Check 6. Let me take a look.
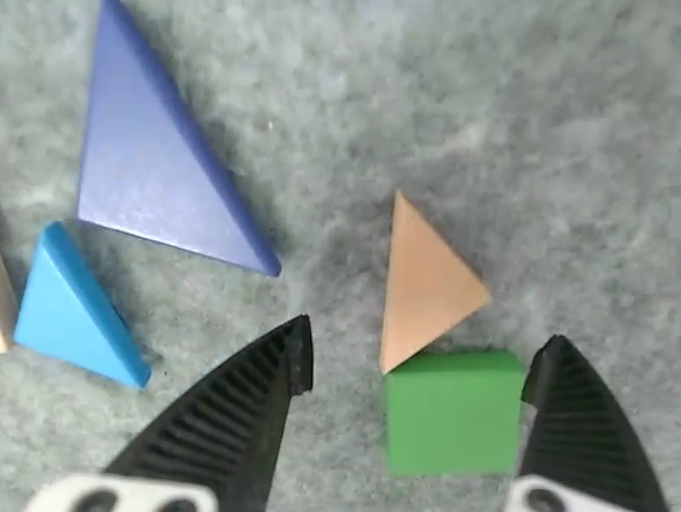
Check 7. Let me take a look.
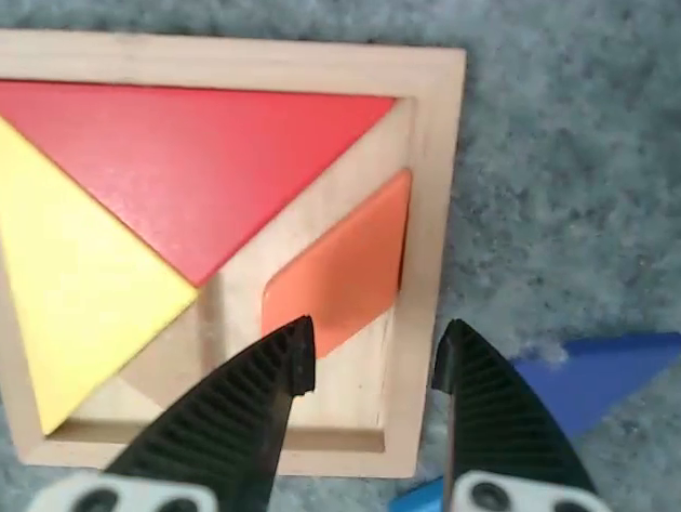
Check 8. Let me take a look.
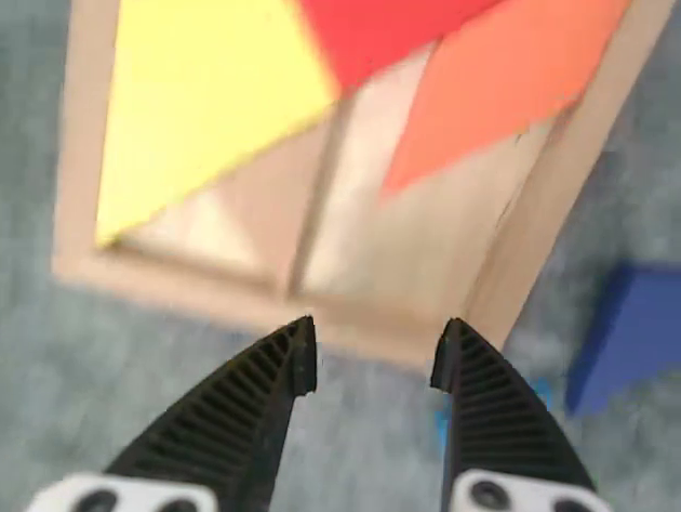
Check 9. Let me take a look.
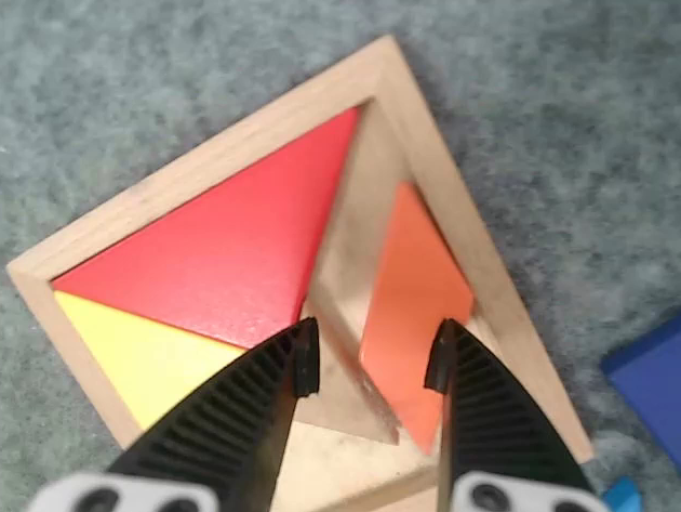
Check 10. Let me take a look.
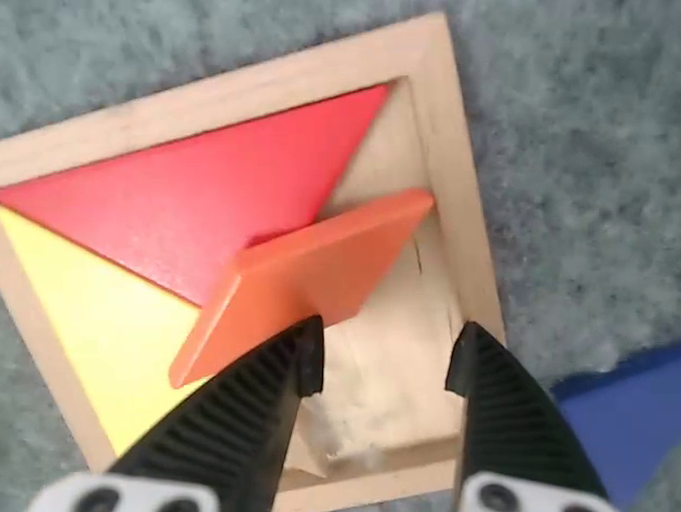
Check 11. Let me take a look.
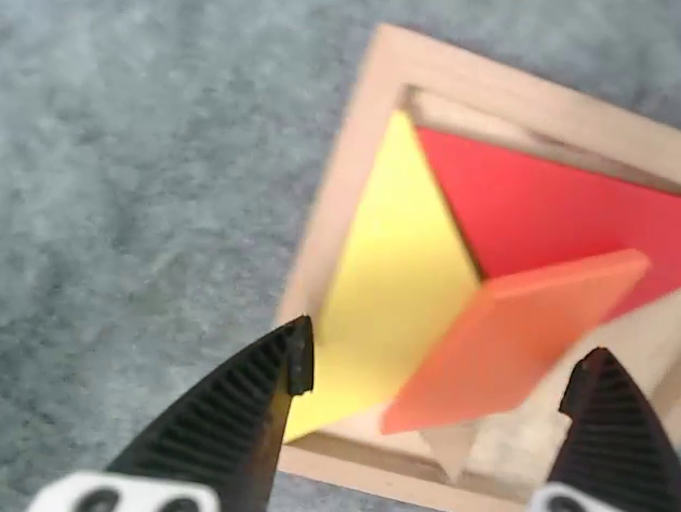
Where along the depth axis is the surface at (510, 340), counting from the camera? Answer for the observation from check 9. 13.1cm.
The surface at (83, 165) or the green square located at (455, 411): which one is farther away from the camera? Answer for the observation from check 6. The green square located at (455, 411).
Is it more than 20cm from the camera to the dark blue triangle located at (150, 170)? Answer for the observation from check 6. No.
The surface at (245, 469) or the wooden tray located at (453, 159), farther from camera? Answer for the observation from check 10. The wooden tray located at (453, 159).
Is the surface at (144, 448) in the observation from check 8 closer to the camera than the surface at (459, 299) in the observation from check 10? Yes.
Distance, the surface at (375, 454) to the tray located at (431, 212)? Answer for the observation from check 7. 7.7cm.
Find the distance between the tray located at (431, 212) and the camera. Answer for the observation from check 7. 12.7cm.
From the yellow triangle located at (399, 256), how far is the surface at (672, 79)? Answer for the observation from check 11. 7.6cm.
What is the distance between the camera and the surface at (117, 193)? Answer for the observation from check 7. 12.6cm.
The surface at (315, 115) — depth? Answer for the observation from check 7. 11.9cm.
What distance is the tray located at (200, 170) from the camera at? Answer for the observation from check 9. 13.4cm.
